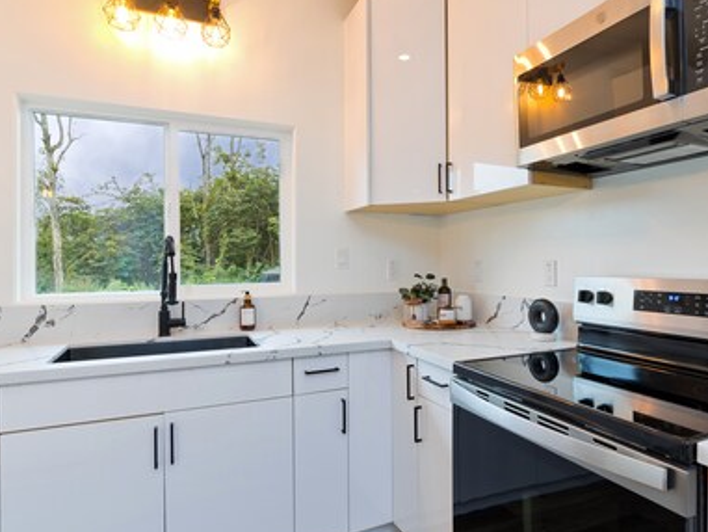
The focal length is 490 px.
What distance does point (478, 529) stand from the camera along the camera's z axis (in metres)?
1.41

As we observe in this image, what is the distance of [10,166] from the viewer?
2.10 meters

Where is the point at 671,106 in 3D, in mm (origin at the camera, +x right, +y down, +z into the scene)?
(761, -378, 1097)

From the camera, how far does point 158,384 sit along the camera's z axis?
172 cm

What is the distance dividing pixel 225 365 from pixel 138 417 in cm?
32

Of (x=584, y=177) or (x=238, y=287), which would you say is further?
(x=238, y=287)

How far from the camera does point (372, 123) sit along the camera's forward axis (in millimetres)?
2302

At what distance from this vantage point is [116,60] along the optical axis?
2.24 m

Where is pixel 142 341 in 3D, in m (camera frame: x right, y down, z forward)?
(-0.89, 0.32, 2.15)

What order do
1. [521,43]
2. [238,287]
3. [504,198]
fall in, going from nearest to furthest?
[521,43] < [504,198] < [238,287]

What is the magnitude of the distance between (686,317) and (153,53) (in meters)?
2.38

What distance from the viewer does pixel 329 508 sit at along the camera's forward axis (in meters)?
1.94

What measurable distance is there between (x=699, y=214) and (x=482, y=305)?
43.5 inches

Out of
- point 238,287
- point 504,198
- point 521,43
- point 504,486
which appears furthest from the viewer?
point 238,287

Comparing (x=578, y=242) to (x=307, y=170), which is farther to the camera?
(x=307, y=170)

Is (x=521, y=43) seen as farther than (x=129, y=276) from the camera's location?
No

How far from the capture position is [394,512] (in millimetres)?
2017

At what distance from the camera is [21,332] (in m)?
2.08

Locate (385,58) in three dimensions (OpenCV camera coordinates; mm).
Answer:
(159, -965, 2262)

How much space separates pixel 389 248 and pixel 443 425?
48.1 inches

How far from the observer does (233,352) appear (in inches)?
71.2

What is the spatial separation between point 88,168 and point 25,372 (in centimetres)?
110

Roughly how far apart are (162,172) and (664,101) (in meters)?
2.12
